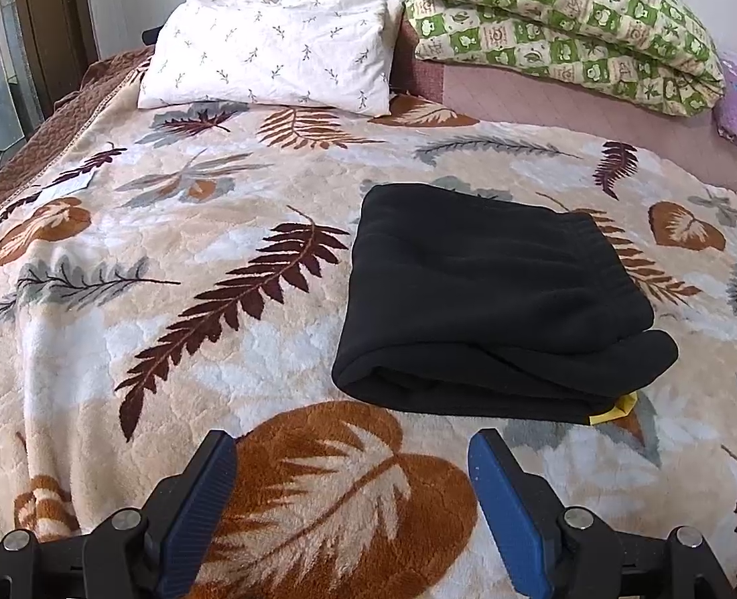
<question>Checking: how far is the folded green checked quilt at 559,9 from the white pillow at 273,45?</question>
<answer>about 39.4 cm</answer>
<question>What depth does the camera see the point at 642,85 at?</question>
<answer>about 45.2 cm</answer>
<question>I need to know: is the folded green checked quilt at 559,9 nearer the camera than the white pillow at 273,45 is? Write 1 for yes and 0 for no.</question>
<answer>1</answer>
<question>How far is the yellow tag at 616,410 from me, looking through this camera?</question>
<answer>about 20.8 cm</answer>
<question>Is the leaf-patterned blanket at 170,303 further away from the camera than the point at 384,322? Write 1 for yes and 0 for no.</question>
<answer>1</answer>
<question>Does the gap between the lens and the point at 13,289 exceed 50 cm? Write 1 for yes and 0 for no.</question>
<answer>0</answer>
